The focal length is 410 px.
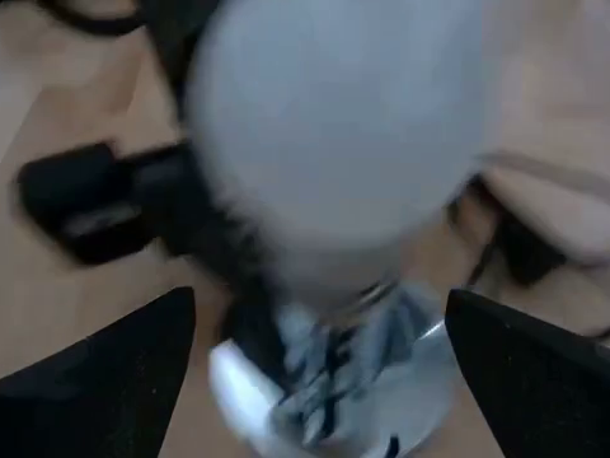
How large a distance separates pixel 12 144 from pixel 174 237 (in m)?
0.233

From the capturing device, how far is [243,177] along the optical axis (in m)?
0.076

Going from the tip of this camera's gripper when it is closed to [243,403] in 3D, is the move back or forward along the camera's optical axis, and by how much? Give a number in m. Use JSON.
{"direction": "forward", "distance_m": 0.054}

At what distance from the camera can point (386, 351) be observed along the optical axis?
17.6 centimetres

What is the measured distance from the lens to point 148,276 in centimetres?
21.6

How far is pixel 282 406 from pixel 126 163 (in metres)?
0.114

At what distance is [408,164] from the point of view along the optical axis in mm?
73

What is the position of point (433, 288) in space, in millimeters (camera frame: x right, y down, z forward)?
(63, 29, 208)

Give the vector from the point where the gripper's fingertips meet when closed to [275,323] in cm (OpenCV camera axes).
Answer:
(-1.6, 1.8, 5.2)

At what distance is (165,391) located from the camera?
0.086m

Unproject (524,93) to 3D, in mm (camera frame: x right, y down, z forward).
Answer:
(172, -106, 334)

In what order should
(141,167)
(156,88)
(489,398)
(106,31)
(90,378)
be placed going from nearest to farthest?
(90,378)
(489,398)
(141,167)
(106,31)
(156,88)

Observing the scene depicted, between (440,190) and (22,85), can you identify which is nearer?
(440,190)

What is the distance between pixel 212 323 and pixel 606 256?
20.2 cm

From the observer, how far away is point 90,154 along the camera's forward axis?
0.516 feet

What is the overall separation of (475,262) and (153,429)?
0.601 ft

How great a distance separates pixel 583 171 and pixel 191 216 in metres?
0.247

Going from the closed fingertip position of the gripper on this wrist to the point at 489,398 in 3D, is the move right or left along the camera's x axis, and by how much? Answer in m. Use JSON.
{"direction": "right", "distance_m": 0.035}

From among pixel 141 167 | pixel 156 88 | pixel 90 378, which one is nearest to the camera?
pixel 90 378

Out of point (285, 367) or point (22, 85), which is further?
point (22, 85)

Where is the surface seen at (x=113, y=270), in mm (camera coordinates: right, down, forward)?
(-104, 22, 219)

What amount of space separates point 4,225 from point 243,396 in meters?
0.192

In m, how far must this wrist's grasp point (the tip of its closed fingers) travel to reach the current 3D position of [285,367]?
0.066

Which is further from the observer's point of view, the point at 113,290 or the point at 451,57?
the point at 113,290

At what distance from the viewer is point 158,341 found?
0.267ft

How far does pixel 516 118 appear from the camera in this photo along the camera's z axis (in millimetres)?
311

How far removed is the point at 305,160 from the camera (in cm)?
7.3
